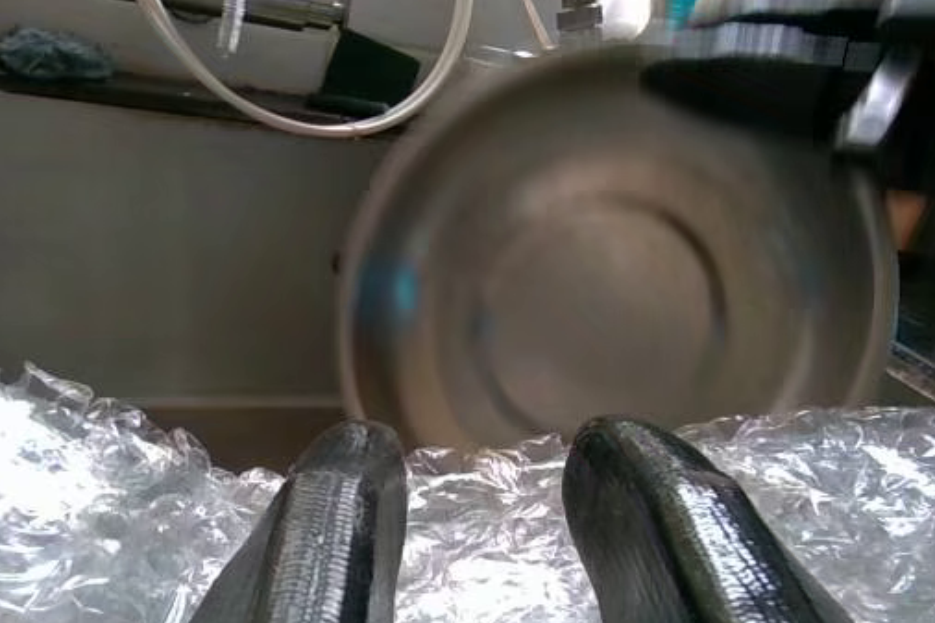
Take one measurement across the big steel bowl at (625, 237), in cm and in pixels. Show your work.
Actual size ≈ 19.1 cm
Edges: (344, 269), (882, 209)
Size in pixels = √((882 - 344)² + (269 - 209)²) = 541 px
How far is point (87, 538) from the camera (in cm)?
10.1
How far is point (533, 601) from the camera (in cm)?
11.2
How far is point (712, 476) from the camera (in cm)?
7.3
